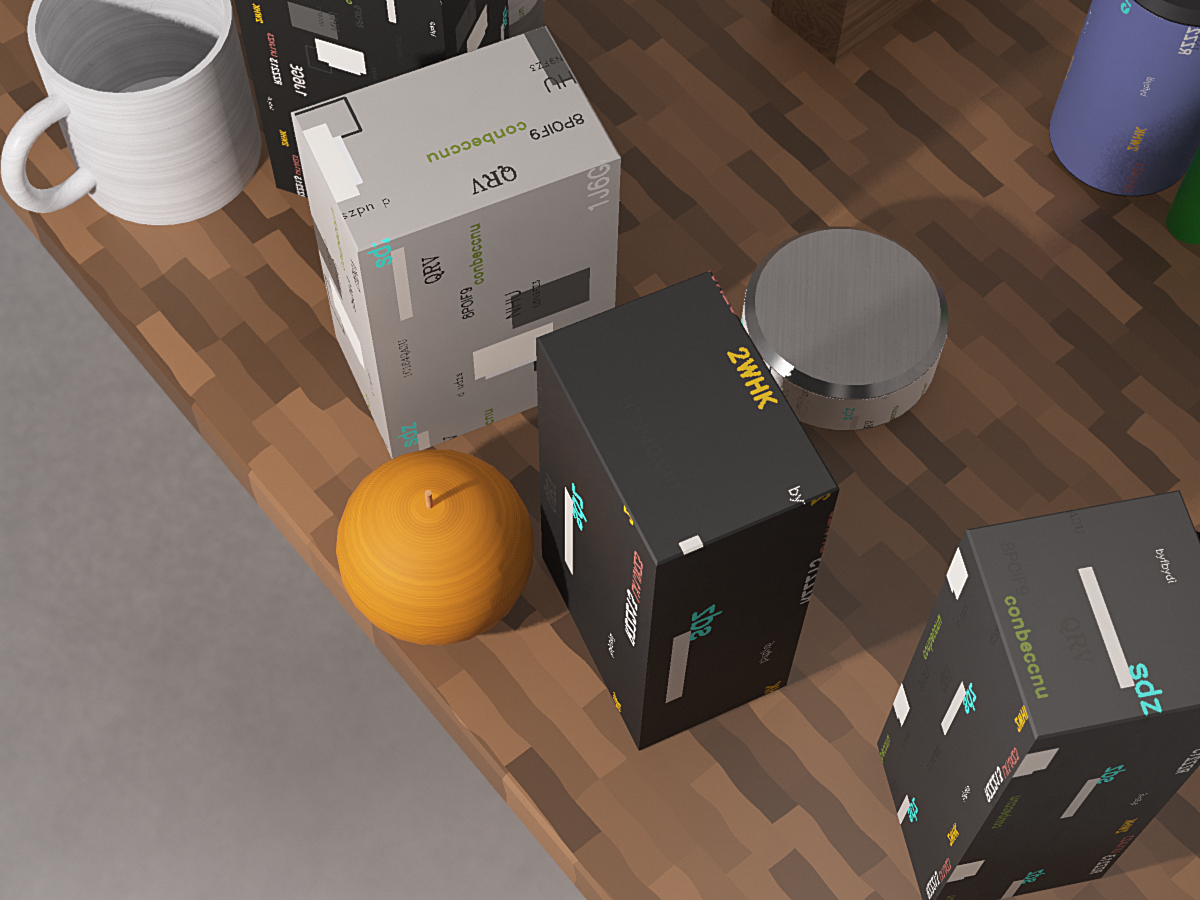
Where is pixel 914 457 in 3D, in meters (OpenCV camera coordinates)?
(0.131, 0.003, 0.796)

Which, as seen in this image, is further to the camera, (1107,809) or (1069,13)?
(1069,13)

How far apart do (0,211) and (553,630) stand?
1.226 meters

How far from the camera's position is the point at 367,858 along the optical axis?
1517mm

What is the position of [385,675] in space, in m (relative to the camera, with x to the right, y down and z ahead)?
(-0.179, 0.188, 1.591)

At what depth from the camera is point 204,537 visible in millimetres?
1650

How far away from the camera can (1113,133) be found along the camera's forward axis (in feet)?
2.703

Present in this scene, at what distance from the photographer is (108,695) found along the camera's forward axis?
5.181ft

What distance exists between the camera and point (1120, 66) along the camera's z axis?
2.599 feet

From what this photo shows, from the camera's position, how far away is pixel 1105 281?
2.753ft

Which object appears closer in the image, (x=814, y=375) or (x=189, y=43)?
(x=814, y=375)

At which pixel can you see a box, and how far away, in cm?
(677, 505), 59.4 cm

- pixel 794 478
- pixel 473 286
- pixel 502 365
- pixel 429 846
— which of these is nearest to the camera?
pixel 794 478

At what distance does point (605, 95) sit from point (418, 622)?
0.975 feet

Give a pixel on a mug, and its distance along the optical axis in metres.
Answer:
(145,134), 0.790 metres

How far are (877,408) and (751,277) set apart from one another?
3.02 inches

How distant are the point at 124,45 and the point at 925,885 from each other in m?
0.501

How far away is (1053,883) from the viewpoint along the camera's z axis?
70.2 cm

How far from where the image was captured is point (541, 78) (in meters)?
0.693
